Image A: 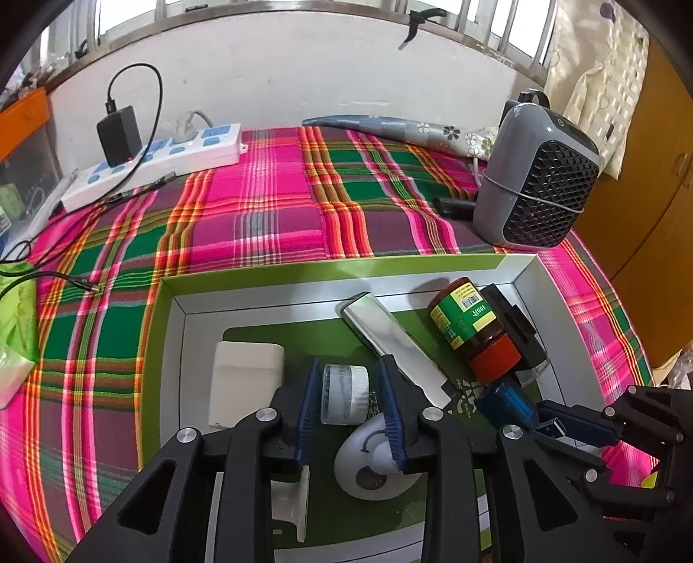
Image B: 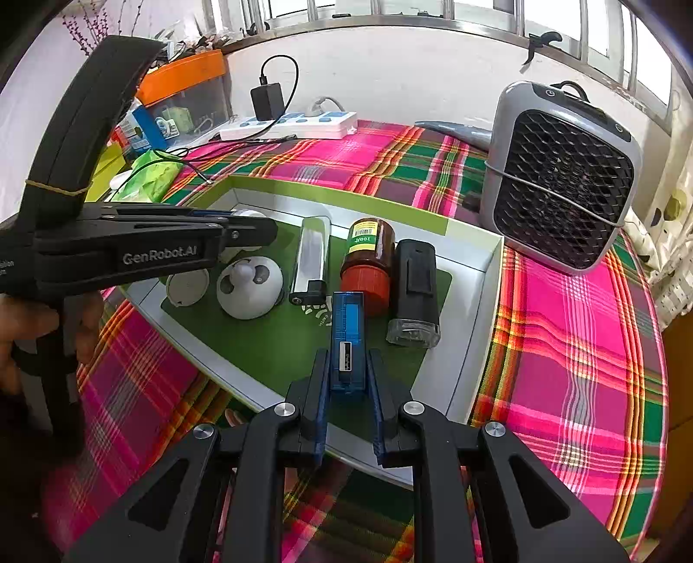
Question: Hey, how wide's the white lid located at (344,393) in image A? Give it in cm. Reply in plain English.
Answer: The estimated width of the white lid located at (344,393) in image A is 2 centimetres.

